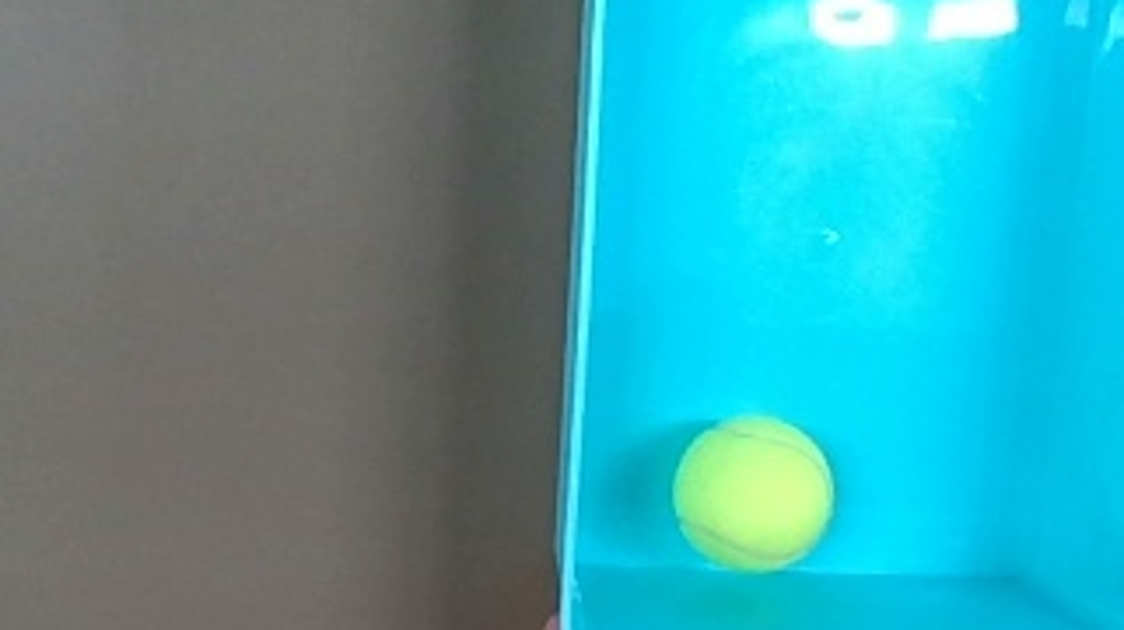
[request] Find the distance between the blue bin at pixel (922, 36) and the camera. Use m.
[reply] Approximately 0.578 m.
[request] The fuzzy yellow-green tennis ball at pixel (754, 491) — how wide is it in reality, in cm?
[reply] Just about 6.4 cm.
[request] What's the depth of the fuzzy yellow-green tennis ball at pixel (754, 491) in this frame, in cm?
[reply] That's 55.4 cm.
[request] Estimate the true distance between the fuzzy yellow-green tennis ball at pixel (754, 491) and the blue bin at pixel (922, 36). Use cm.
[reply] They're about 21.2 cm apart.
